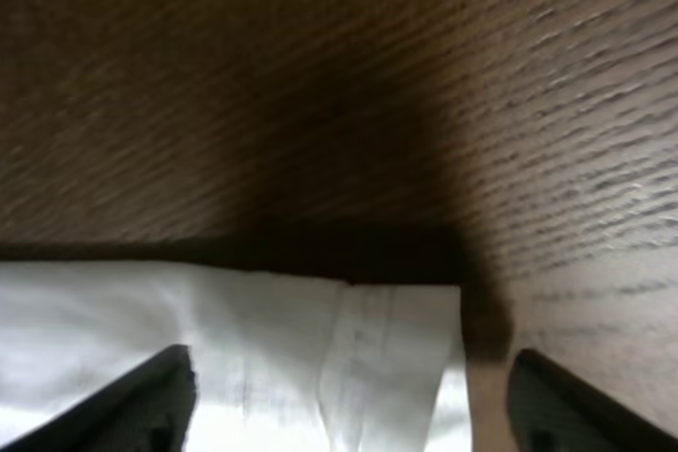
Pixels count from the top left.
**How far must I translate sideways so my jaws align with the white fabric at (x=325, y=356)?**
left: 0.6cm

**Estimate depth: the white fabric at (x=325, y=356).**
~9.9cm

